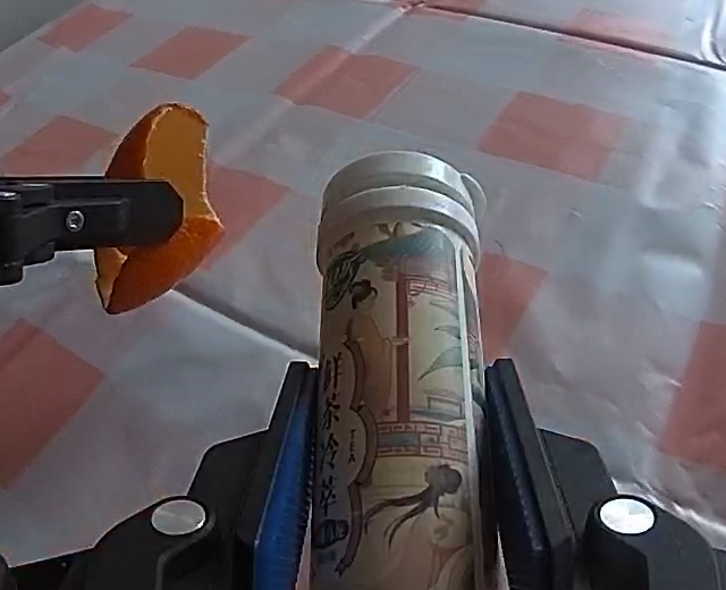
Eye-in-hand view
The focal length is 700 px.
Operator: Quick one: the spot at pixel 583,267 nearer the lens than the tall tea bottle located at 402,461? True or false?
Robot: False
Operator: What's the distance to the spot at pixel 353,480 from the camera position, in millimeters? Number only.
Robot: 100
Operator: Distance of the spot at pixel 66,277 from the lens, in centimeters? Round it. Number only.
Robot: 27
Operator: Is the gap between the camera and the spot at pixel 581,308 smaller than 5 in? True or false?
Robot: False
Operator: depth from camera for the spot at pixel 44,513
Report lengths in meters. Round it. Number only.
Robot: 0.20
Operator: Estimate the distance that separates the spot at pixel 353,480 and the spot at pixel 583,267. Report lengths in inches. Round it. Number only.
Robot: 7
